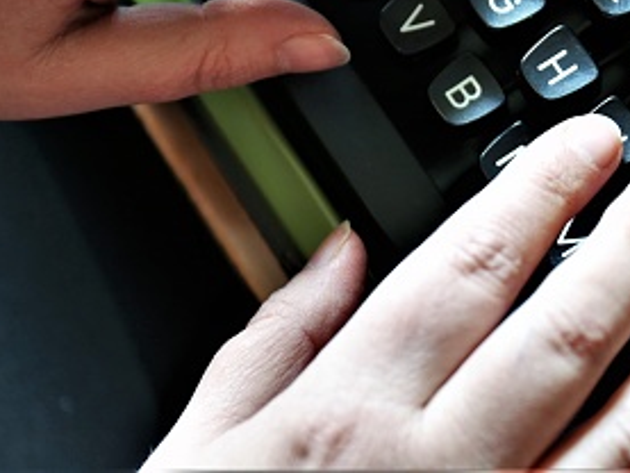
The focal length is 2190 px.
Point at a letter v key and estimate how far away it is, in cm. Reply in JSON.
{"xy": [415, 21], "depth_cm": 44.9}
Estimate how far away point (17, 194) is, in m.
0.489
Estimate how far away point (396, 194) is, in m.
0.444
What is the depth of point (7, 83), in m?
0.437
